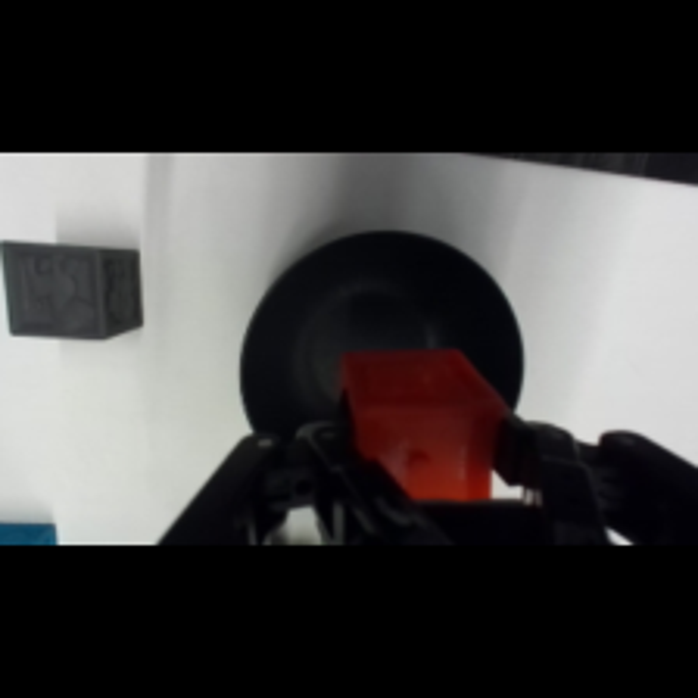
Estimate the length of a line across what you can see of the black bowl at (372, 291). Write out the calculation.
True size ≈ 16.1 cm
Edges: (246, 344), (509, 311)
Size in pixels = √((509 - 246)² + (344 - 311)²) = 265 px
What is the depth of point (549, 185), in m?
0.272
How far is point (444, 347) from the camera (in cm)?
28.7
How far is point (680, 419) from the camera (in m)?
0.321
